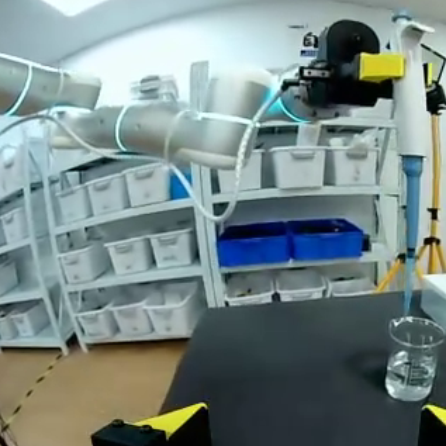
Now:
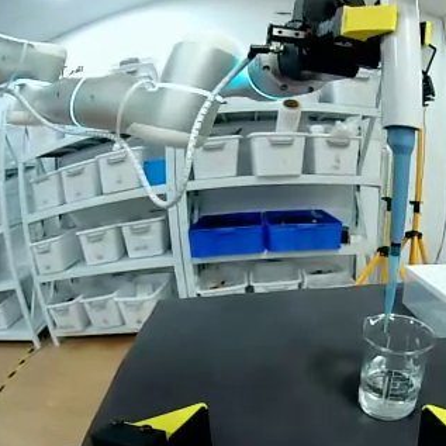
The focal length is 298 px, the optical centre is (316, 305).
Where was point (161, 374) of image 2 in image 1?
[218, 371]
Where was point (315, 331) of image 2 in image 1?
[347, 333]
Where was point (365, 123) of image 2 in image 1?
[381, 134]
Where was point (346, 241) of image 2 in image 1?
[368, 248]
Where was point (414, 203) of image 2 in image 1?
[431, 210]
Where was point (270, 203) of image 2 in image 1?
[293, 213]
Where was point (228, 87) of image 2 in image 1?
[266, 114]
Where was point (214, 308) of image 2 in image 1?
[257, 315]
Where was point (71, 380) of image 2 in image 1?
[100, 385]
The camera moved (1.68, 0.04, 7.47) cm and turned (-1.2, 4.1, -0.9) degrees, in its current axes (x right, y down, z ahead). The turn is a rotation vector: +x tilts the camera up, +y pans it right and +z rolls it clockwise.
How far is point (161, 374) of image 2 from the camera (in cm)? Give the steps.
Match in image 1: (218, 371)
Lens distortion: too large to triangulate
Depth by eye ≈ 31.0 cm
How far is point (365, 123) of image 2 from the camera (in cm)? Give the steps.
Match in image 1: (381, 134)
Lens distortion: too large to triangulate
Depth by eye ≈ 170.8 cm
